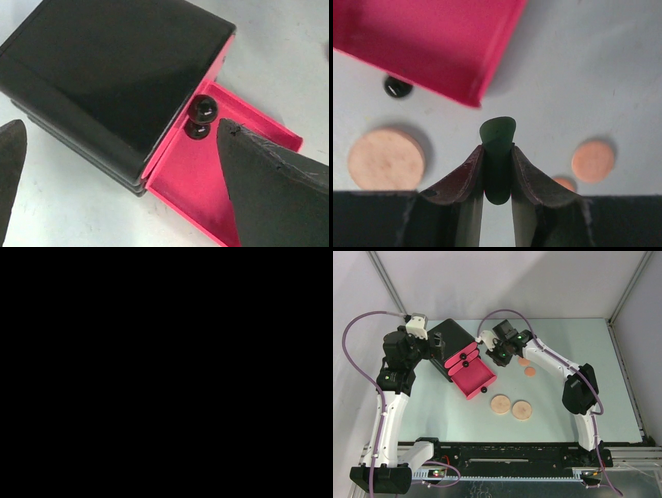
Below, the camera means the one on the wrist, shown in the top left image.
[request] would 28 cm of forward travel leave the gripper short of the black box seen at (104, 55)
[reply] No
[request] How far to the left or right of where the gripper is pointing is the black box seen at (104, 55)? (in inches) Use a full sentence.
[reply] In the left-right direction, the black box seen at (104, 55) is displaced from the claw by 0.7 in left.
